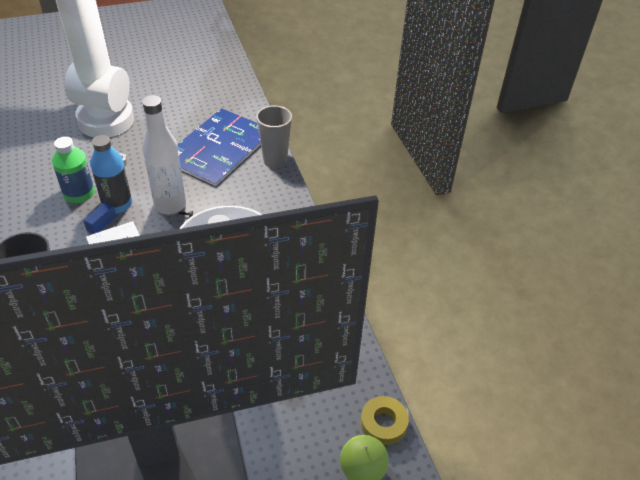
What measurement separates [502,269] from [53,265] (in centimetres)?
199.5

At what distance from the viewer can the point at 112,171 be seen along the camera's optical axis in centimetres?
119.5

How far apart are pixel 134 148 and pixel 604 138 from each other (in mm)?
2223

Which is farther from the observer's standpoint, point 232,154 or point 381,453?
point 232,154

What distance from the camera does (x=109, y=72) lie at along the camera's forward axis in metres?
1.342

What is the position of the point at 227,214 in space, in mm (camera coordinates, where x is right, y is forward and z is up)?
(-165, 1223, 46)

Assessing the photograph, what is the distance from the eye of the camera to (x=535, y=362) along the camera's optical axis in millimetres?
2132

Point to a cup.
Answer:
(274, 135)

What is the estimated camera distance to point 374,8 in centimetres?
363.9

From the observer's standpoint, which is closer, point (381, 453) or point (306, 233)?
point (306, 233)

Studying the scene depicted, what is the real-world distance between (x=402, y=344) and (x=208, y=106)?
3.420 feet

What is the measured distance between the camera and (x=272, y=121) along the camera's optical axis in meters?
1.342

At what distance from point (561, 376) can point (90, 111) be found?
1557mm

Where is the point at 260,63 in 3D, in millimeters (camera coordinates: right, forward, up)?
(-282, 3244, 837)

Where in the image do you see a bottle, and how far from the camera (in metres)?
[162, 160], 1.173 metres

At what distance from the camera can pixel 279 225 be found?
64.3cm

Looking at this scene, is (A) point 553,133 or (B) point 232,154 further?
(A) point 553,133

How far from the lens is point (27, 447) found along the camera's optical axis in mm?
795

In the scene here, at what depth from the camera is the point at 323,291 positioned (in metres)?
0.734
